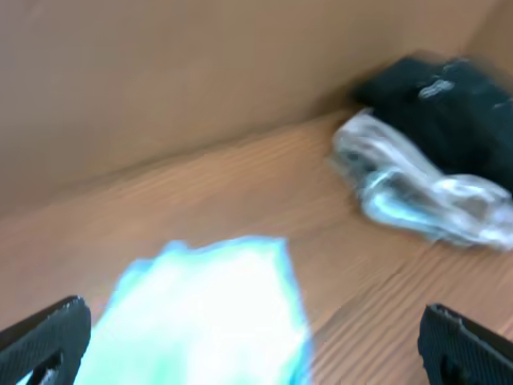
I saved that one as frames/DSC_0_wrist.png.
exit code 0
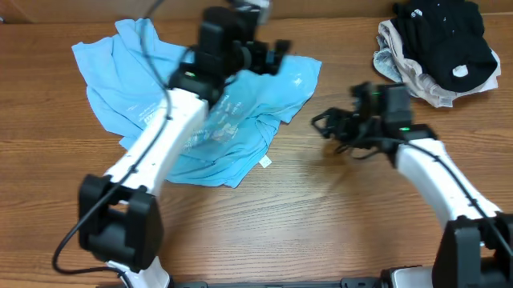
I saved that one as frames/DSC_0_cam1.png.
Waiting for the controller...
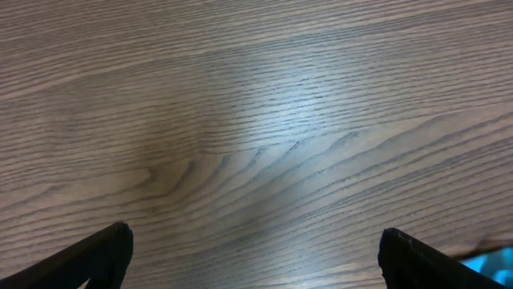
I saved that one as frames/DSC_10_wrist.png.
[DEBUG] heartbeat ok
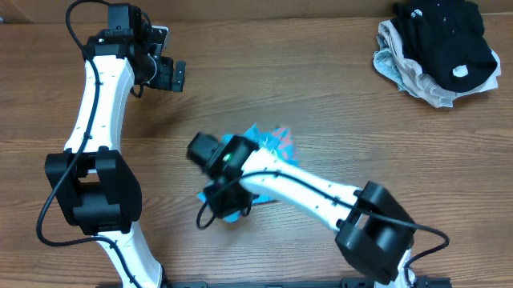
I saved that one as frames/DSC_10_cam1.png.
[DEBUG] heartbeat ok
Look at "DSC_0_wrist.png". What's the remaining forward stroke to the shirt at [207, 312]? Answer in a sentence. In the gripper's forward direction, the gap from the tips to the shirt at [207, 312] measures 18.7 centimeters.
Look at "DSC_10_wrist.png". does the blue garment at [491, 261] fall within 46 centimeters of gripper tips yes
